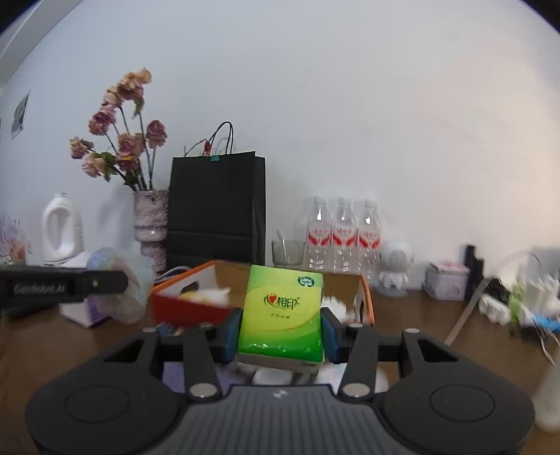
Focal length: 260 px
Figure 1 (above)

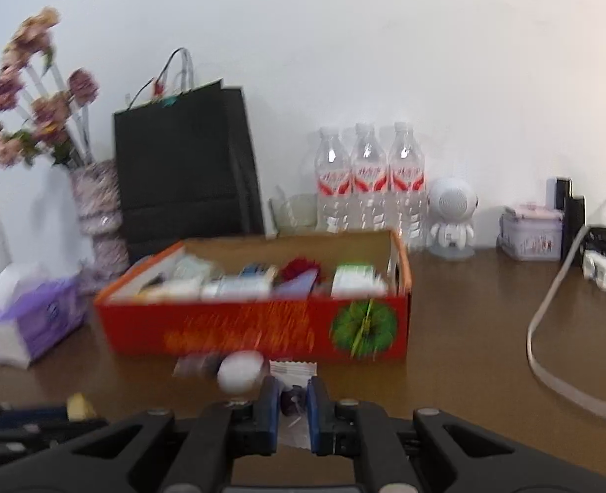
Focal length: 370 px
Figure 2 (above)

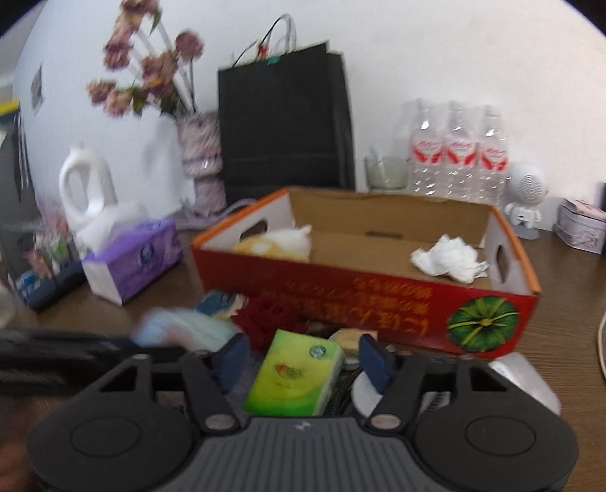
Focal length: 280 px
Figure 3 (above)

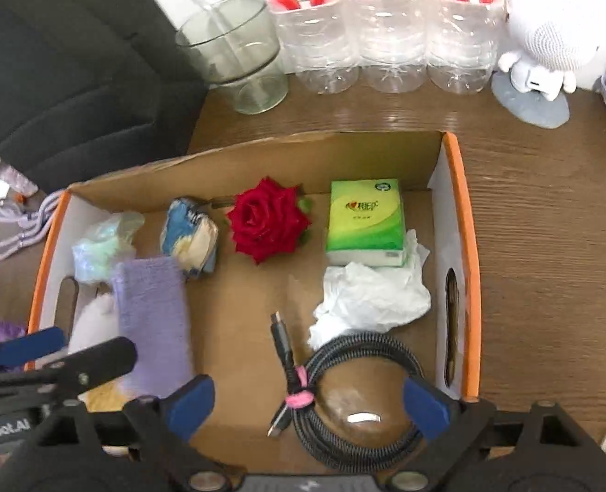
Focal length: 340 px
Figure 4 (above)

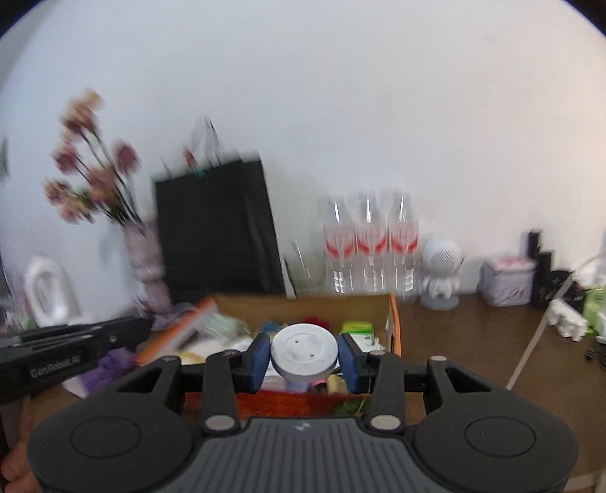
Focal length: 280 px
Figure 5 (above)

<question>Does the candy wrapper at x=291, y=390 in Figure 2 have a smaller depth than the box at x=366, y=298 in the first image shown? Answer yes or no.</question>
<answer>yes</answer>
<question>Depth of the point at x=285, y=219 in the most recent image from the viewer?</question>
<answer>around 61 cm</answer>
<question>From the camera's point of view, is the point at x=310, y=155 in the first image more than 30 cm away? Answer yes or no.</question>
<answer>yes</answer>
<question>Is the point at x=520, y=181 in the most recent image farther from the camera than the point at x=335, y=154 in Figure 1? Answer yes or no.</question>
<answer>no</answer>
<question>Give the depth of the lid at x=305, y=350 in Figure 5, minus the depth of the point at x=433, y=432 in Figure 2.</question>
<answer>6 cm</answer>
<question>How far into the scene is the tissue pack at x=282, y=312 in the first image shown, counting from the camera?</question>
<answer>around 13 cm</answer>
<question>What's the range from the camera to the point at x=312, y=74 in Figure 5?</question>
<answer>around 48 cm</answer>
